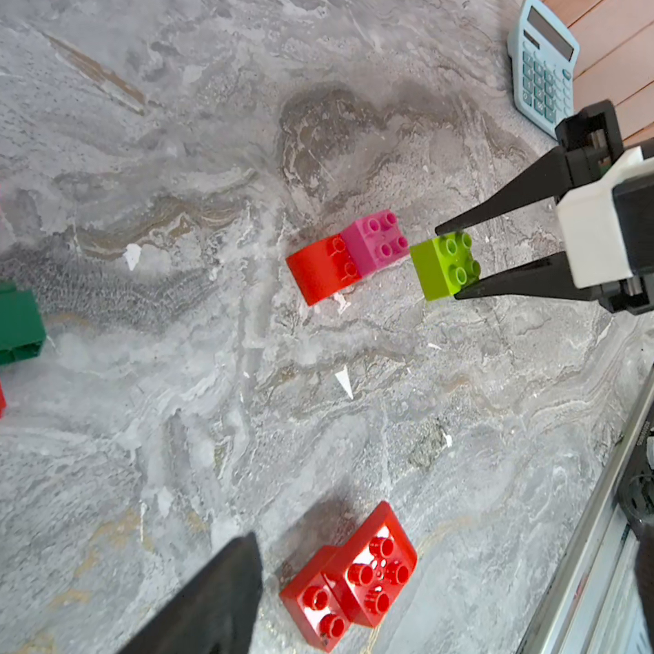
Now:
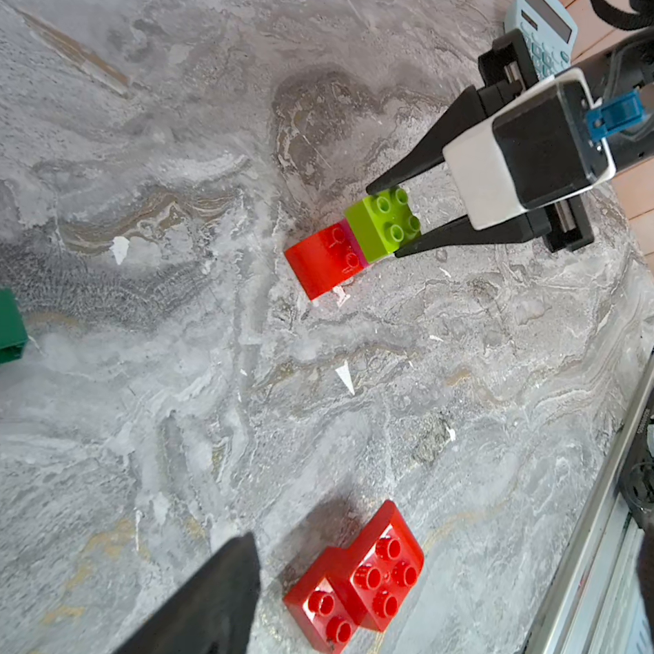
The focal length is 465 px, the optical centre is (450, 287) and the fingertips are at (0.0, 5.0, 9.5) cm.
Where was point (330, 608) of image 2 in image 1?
[324, 603]
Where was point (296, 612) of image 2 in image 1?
[292, 607]
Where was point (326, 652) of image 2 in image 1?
[320, 647]
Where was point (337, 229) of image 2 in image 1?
[338, 239]
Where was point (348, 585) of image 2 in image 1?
[342, 582]
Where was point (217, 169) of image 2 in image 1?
[225, 182]
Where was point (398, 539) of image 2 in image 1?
[392, 539]
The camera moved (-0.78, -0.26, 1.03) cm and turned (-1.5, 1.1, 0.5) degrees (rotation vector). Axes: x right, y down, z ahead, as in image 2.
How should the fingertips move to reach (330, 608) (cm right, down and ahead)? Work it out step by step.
Same point in image 1: (324, 603)
Lens distortion: small
With the camera's turn undone = (324, 603) rotated by (1.5, -1.1, -0.5) degrees = (319, 588)
Parallax in y = 588 − 608 = -20 px
Pixels from centre = 588 − 287 = 301 px
Depth = (focal length × move down − pixels from centre × move ahead) ÷ parallax = (465 × (-0.26) − 301 × 1.03) ÷ (-20) = (-120.9 − 310.03) ÷ (-20) = -430.93 ÷ (-20) = 21.5 cm
Right of the camera ≈ -5.6 cm
Down from the camera ≈ 13.9 cm
Offset = (right, down, depth) − fingertips = (-5.6, 13.9, 21.5) − (0.0, 5.0, 9.5) = (-5.6, 8.9, 12.0) cm
Between the fingers? no
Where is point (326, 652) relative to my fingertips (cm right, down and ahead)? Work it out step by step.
Same point in image 1: (320, 647)
Lens distortion: small
With the camera's turn undone = (320, 647) rotated by (1.5, -1.1, -0.5) degrees = (316, 631)
Parallax in y = 631 − 652 = -21 px
Pixels from centre = 631 − 287 = 344 px
Depth = (focal length × move down − pixels from centre × move ahead) ÷ parallax = (465 × (-0.26) − 344 × 1.03) ÷ (-21) = (-120.9 − 354.32) ÷ (-21) = -475.22 ÷ (-21) = 22.6 cm
Right of the camera ≈ -6.0 cm
Down from the camera ≈ 16.7 cm
Offset = (right, down, depth) − fingertips = (-6.0, 16.7, 22.6) − (0.0, 5.0, 9.5) = (-6.0, 11.7, 13.1) cm
Between the fingers? no
